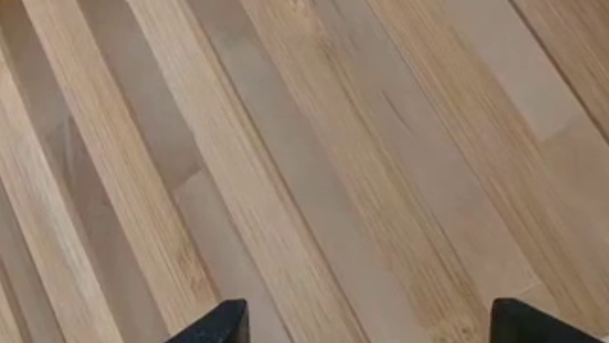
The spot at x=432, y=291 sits 13.1 cm from the camera.
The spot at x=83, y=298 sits 15.6 cm from the camera.
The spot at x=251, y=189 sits 14.9 cm from the camera.
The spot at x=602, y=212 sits 12.5 cm from the camera.
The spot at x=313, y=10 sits 15.6 cm from the camera.
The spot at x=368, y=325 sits 13.8 cm from the camera.
